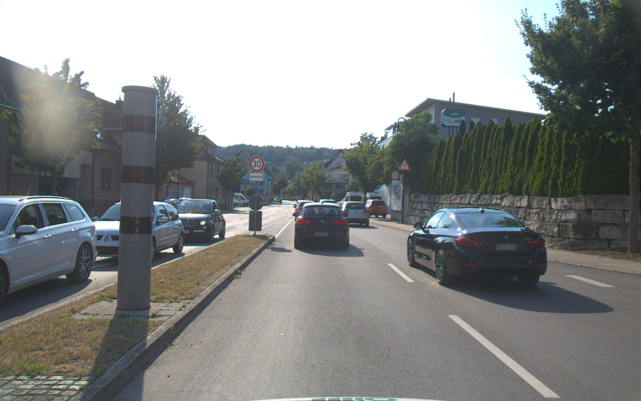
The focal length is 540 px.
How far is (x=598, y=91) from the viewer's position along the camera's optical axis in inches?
553

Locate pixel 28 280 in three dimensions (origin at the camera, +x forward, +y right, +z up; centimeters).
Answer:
(767, -423, -112)

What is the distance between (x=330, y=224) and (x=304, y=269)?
178 inches

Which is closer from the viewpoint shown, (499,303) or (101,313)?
(101,313)

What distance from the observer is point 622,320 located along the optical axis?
7.05 metres

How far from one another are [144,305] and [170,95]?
41.4 m

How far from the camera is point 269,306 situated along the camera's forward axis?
25.2 ft

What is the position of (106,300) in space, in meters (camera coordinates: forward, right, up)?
(7.45, -3.03, -1.35)

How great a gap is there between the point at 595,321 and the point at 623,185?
1201 centimetres

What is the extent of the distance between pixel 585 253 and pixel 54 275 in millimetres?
13955

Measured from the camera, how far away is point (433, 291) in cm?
934

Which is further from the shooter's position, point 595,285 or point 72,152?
point 72,152

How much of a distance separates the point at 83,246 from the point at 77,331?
4374 millimetres

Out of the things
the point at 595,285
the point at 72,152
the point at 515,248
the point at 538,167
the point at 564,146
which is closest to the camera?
the point at 515,248

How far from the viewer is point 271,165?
835 inches

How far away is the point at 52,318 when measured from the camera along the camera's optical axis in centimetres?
640

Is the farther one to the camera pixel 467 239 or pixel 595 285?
pixel 595 285

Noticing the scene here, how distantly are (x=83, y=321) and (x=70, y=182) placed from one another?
36295 mm

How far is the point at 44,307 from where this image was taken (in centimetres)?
758

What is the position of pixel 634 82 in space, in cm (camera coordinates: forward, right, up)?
(1361, 780, 275)

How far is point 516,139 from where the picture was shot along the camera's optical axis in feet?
75.5

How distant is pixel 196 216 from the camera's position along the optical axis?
19.4 meters

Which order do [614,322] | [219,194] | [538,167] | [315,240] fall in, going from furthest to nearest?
[219,194]
[538,167]
[315,240]
[614,322]
